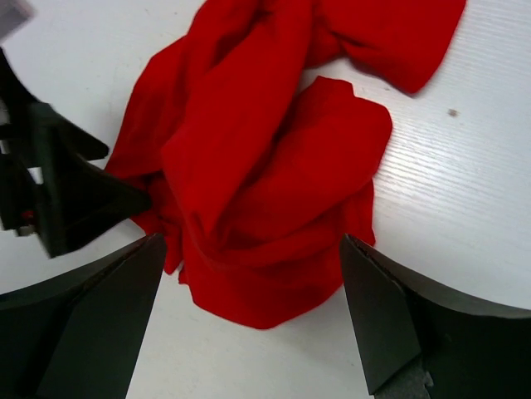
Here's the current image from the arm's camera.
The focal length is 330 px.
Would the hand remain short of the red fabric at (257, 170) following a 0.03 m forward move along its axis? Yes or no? yes
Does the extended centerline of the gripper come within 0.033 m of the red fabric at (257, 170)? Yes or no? yes
